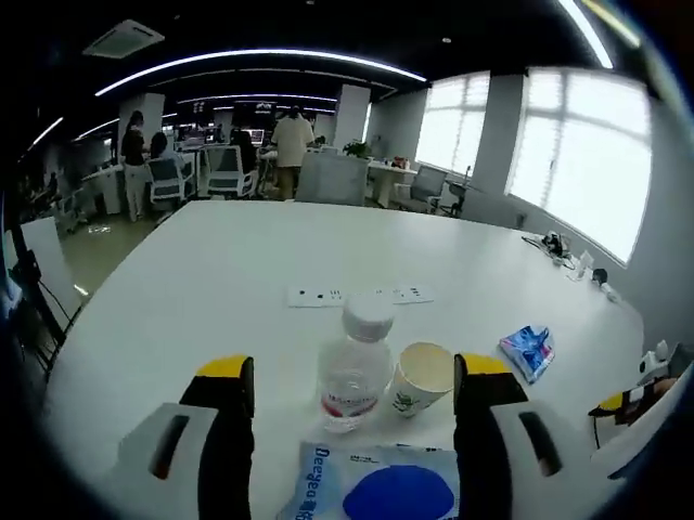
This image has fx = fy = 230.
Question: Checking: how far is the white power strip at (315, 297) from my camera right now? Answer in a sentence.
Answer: I'd estimate 402 mm.

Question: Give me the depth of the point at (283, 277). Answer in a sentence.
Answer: It's 436 mm away.

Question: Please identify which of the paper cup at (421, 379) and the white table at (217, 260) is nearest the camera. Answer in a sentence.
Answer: It looks like the paper cup is nearer.

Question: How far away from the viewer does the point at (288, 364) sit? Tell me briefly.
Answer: 268 mm from the camera.

